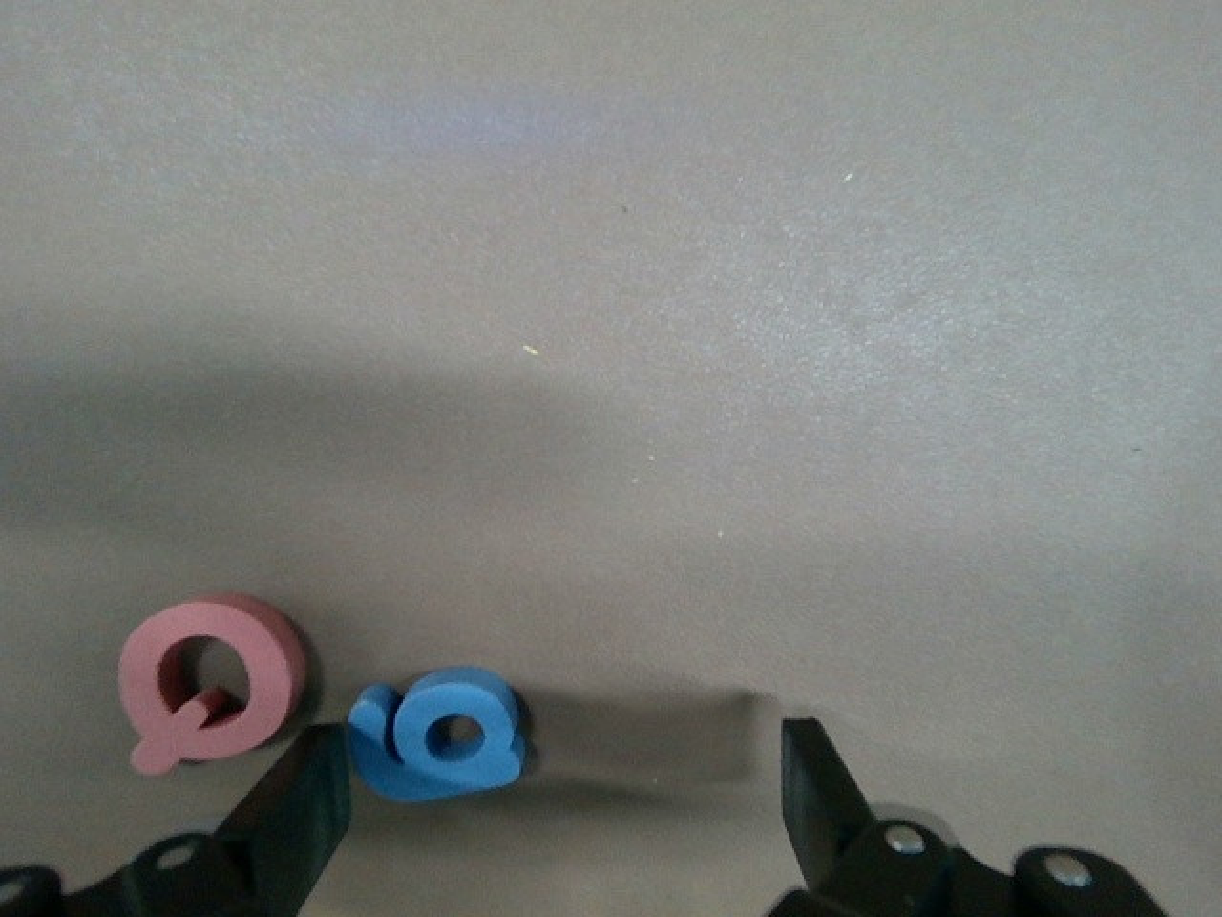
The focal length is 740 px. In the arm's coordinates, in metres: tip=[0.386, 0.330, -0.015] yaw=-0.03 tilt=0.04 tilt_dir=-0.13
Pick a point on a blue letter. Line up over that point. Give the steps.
Blue letter: at (438, 730)
Where the gripper would land: (566, 730)
Error right in the picture ≈ -0.026 m
Error up in the picture ≈ 0.007 m
Picture right, in the arm's axes = (cos(yaw), sin(yaw)) = (cos(-0.03), sin(-0.03)) = (1.000, -0.030)
Picture up, in the arm's axes = (-sin(yaw), cos(yaw)) = (0.030, 1.000)
Move = error right × picture right + error up × picture up = -0.026 × (1.000, -0.030) + 0.007 × (0.030, 1.000) = (-0.026, 0.008) m
Target = tip + move = (0.386, 0.330) + (-0.026, 0.008) = (0.360, 0.338) m
Length of the move = √((-0.026)² + 0.008²) = 0.027 m
Lined up already (within 0.02 m)? 0.027 ≥ 0.02, so no
